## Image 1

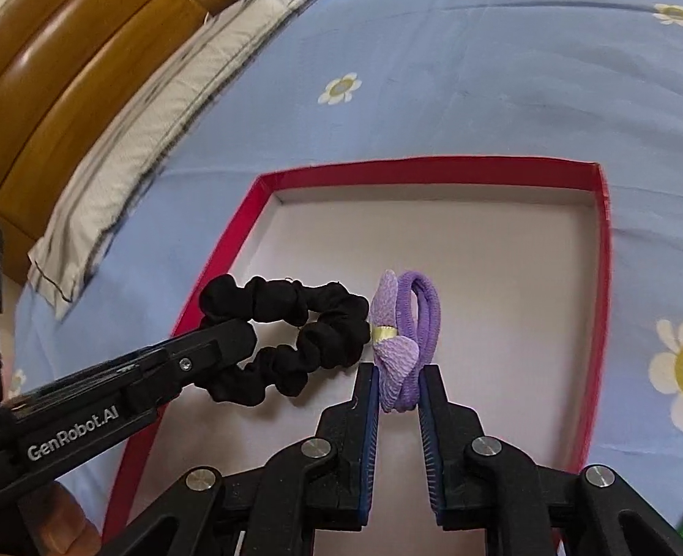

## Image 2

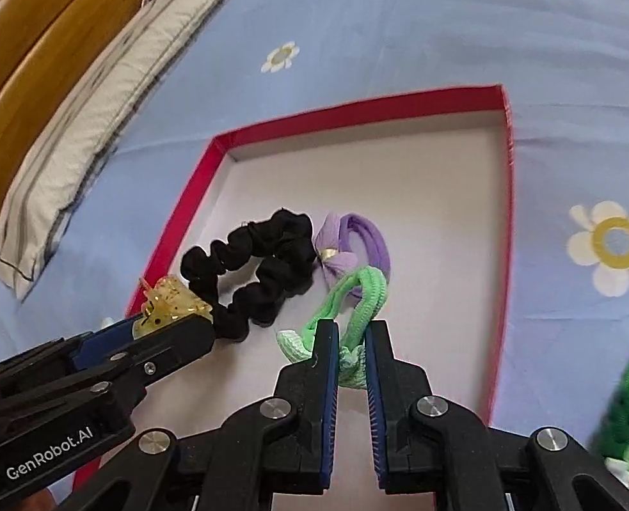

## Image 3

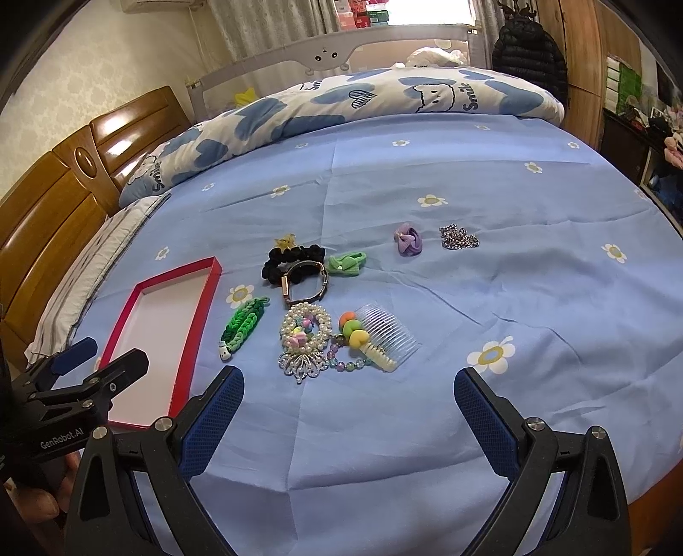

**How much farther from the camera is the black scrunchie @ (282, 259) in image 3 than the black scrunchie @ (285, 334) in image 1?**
0.158 metres.

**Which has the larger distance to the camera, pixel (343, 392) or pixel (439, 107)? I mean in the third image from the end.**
Pixel (439, 107).

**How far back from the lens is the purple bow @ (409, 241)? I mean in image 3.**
About 0.329 metres.

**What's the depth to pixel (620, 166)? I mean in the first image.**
About 0.146 metres.

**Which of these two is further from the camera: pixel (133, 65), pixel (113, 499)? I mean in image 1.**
Pixel (133, 65).

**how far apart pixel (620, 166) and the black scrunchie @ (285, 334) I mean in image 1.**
About 0.196 metres.

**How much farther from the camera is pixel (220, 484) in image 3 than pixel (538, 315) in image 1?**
0.033 metres.

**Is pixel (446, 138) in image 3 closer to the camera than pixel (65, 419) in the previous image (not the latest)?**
No.

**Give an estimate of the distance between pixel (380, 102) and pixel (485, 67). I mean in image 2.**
About 0.078 metres.

